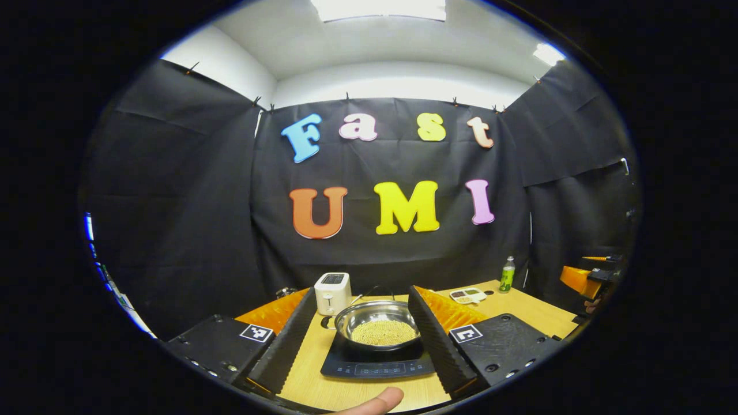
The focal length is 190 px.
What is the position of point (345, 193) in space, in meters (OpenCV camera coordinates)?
(-0.115, -0.100, 0.953)

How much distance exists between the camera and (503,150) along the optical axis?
0.909 m

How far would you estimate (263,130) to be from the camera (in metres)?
0.979

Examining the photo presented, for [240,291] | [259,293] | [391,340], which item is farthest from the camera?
[259,293]

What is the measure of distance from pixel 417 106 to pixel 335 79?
1.132m

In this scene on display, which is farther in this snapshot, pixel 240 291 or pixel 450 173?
pixel 450 173

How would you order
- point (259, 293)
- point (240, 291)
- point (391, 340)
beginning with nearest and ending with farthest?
point (391, 340), point (240, 291), point (259, 293)

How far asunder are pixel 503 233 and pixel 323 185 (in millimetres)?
1096

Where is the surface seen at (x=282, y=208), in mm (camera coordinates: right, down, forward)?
(-464, -8, 940)

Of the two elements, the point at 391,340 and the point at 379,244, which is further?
the point at 379,244

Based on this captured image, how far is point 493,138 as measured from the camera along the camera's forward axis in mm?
928

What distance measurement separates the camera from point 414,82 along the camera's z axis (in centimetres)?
131.0

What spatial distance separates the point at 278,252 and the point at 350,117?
0.987 m

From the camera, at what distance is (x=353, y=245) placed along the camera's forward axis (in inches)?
36.18

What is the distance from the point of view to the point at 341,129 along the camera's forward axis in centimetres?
100.5

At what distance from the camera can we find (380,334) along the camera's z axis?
421mm

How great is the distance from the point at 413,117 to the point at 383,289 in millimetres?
1153

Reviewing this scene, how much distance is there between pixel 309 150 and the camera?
984mm

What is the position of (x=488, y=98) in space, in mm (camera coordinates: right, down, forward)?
(1117, -1169, 1116)

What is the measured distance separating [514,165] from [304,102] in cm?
156.9

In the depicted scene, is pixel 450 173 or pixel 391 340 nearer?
pixel 391 340

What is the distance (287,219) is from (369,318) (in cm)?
70.7

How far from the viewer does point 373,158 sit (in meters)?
0.978
